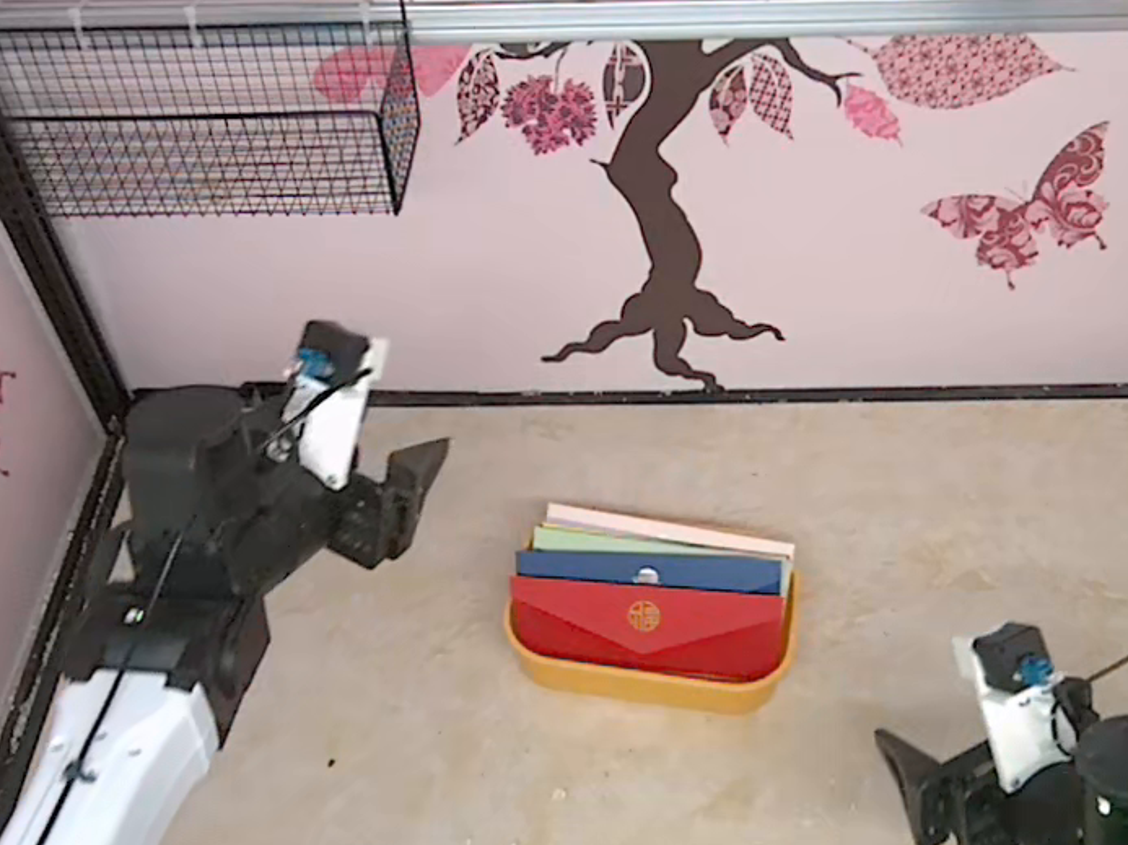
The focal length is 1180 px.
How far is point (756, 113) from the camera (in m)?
1.052
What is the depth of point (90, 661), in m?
0.548
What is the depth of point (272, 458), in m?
0.713
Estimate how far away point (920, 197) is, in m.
1.116
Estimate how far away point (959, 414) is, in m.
1.206
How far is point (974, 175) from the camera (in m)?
1.095
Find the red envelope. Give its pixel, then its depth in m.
(616, 626), 0.948 m
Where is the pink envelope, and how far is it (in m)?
(614, 525), 1.048 m
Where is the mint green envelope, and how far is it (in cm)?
(549, 538), 102.6 cm
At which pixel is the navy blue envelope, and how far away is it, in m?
(703, 573), 0.985 m
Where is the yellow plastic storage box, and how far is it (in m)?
(568, 673), 0.959 m
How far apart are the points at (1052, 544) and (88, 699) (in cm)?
88.1
